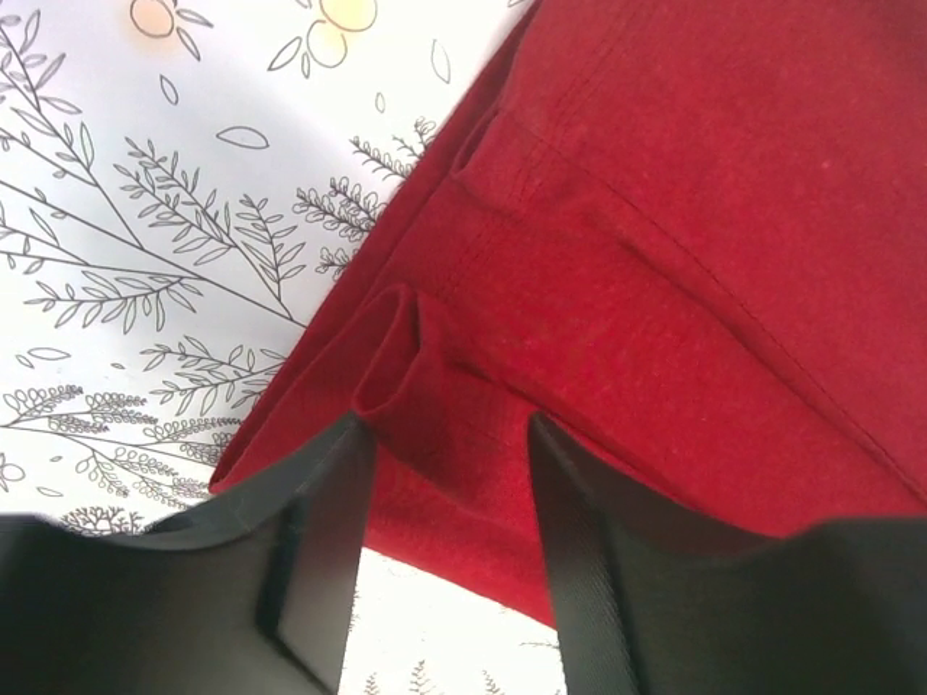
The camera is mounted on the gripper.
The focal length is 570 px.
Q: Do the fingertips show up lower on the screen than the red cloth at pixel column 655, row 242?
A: Yes.
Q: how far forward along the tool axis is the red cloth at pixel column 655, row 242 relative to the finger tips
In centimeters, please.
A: 4.1 centimeters.
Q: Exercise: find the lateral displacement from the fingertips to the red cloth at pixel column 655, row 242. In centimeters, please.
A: 5.7 centimeters right.
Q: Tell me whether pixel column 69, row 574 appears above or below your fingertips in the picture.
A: Below.
